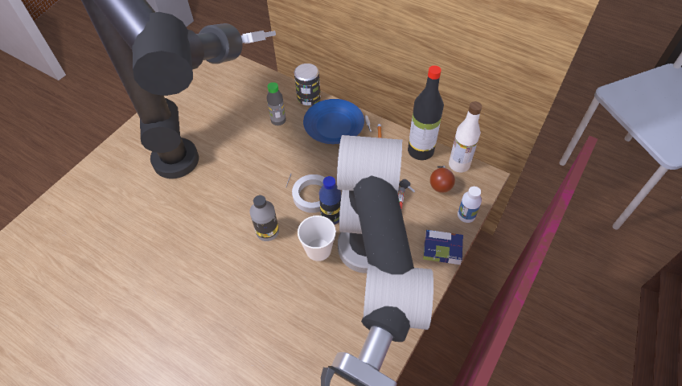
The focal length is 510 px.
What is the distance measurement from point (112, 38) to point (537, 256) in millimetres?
979

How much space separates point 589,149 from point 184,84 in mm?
896

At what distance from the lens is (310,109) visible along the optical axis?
1.541m

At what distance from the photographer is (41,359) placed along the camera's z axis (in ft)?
3.767

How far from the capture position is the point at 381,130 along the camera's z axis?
1.519 metres

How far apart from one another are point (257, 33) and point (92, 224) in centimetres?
69.1

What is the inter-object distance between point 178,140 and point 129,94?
17.1 cm

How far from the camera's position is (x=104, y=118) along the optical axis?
2.635 metres

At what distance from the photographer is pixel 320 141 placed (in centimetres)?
146.7

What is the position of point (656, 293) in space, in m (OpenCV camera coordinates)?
(1.254, 0.401, 2.035)

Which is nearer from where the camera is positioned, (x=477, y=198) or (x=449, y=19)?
(x=477, y=198)

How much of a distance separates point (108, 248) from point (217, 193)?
306 mm

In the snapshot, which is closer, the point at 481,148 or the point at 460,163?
the point at 460,163

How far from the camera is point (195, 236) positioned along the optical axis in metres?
1.322

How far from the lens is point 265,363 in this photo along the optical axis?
3.724ft

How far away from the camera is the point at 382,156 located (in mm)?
948

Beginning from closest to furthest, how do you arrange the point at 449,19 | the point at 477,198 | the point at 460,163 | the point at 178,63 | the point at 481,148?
the point at 178,63
the point at 477,198
the point at 460,163
the point at 449,19
the point at 481,148

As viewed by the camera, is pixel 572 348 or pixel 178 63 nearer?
pixel 178 63

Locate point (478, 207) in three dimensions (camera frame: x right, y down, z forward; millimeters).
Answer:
(344, 37, 1283)

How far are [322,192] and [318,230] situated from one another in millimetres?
104

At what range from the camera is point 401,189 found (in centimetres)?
137.4

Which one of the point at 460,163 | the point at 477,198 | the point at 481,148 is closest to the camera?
the point at 477,198

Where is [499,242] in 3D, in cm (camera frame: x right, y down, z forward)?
(67.8, 21.1, 218.5)
